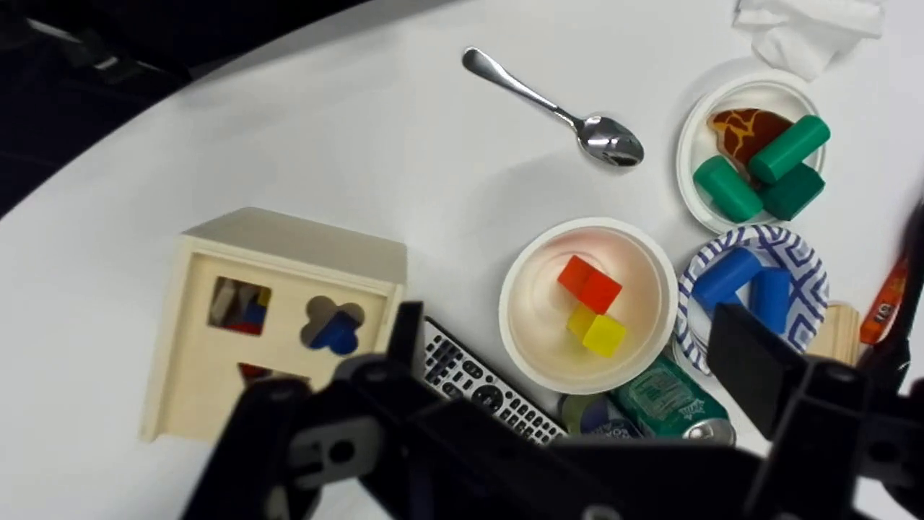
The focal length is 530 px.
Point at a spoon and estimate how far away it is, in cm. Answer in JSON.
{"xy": [610, 139], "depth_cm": 45.4}
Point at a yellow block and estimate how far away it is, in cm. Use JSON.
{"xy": [603, 335], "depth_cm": 43.6}
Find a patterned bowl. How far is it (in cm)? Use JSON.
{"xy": [816, 277], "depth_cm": 47.6}
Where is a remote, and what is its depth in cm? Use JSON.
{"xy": [498, 393], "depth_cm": 49.4}
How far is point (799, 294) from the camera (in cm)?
48.7
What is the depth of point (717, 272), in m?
0.49
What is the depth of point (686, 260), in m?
0.51
